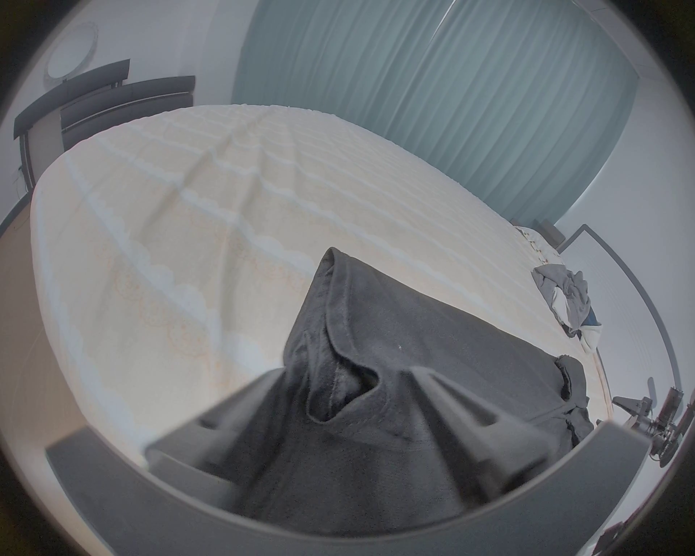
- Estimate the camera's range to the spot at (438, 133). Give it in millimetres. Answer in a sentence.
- The z-distance from the camera to the spot at (438, 133) is 1083 mm.
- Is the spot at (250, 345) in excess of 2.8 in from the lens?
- yes
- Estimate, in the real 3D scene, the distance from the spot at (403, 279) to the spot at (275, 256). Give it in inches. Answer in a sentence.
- The real-world distance between the spot at (403, 279) and the spot at (275, 256) is approximately 4.6 in.
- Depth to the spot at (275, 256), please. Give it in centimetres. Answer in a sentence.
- The spot at (275, 256) lies at roughly 13.6 cm from the camera.
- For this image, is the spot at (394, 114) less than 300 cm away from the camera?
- yes
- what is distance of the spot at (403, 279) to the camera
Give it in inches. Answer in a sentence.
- The camera is separated from the spot at (403, 279) by 6.9 in.
